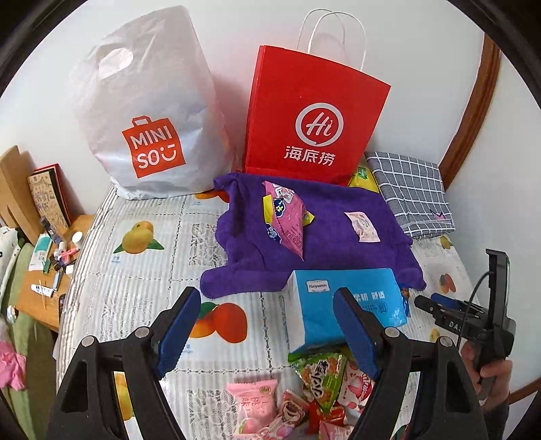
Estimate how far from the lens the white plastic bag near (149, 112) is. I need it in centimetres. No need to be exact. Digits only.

21

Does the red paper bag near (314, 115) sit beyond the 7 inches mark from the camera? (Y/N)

Y

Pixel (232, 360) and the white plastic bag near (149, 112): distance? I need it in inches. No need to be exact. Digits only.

13

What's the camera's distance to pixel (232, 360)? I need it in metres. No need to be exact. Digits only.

0.20

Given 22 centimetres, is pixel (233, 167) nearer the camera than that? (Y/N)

N

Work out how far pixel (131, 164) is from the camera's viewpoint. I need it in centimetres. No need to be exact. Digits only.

27

